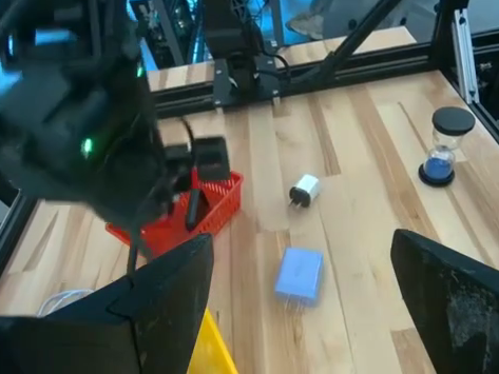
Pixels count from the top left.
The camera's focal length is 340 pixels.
Should a rope on the hourglass be pulled rightwards to centre it in the frame?
no
If this image were projected onto a thin screen and watched from in front of the screen, would the hourglass appear to the right or left of the light-blue block located at column 301, row 274?
right
In image coordinates where y increases downward, which object has the bigger y value: the hourglass or the light-blue block located at column 301, row 274?
the light-blue block
Cropping in from just one edge, from which edge, top or bottom, would the light-blue block located at column 301, row 274 survive longer than the hourglass?
top
